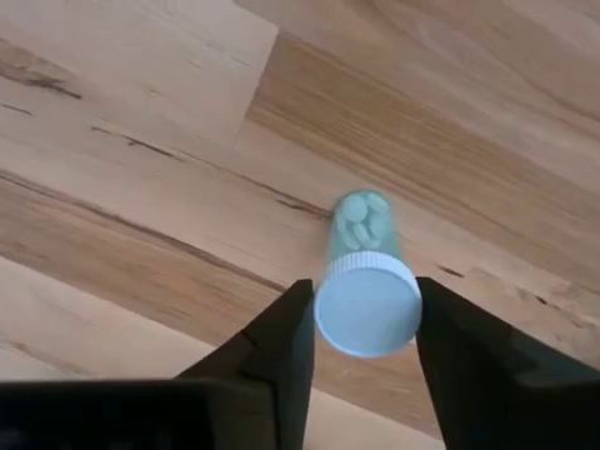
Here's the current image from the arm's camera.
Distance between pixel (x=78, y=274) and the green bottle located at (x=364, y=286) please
They're about 13.8 centimetres apart.
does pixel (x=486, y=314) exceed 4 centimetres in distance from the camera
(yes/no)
Yes
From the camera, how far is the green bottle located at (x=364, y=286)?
Around 9.3 centimetres.
